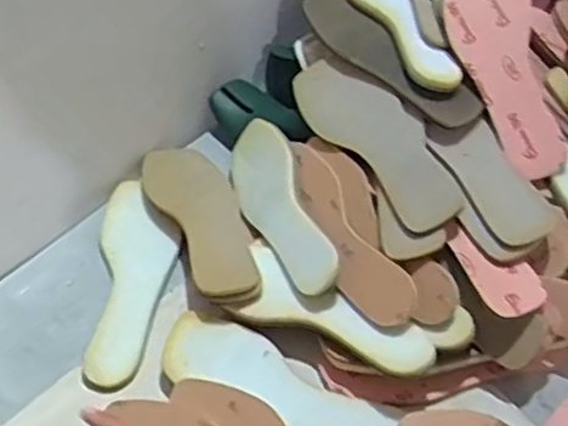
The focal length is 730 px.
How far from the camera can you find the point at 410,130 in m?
0.71

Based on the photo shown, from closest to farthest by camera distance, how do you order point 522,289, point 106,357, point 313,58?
point 522,289
point 106,357
point 313,58

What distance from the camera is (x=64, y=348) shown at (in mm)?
714

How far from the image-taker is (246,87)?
0.89 m

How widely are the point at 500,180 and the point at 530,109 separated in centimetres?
7.4

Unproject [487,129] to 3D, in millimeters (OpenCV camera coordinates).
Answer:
(195, -80, 693)

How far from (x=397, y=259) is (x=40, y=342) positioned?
0.35 metres

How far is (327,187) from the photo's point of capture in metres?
0.73

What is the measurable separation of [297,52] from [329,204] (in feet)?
0.70

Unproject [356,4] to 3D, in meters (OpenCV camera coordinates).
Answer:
(0.079, -0.227, 0.785)

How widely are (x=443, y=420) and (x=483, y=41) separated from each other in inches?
13.98

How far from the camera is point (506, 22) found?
70.3 centimetres

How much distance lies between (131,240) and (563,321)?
438 millimetres

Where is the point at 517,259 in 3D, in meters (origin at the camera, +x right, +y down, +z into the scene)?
(0.207, 0.041, 0.640)

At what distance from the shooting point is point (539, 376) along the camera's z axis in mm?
690

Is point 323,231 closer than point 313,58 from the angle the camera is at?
Yes

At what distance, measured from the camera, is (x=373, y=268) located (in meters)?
0.67

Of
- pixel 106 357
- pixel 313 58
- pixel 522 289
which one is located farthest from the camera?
pixel 313 58

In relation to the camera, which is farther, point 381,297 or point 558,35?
point 558,35

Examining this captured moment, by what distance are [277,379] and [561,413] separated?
25.8 centimetres

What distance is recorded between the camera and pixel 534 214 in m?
0.67

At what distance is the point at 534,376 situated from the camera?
2.267 ft

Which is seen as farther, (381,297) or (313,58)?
(313,58)
